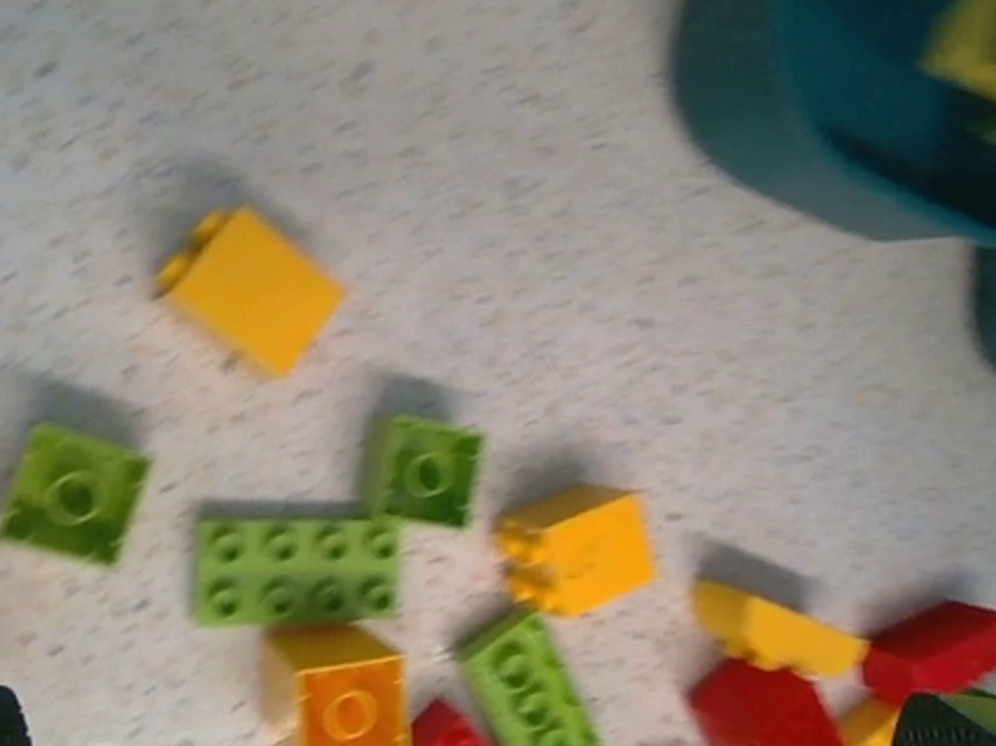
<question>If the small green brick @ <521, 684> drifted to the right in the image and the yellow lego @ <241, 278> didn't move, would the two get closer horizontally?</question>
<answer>No</answer>
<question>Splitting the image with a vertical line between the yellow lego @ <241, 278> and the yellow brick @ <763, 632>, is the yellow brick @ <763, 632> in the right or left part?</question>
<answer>Right</answer>
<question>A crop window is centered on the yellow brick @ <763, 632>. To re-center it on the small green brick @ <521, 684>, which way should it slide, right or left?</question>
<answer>Left</answer>
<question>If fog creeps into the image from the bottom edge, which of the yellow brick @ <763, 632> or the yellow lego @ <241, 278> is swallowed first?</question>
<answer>The yellow brick</answer>
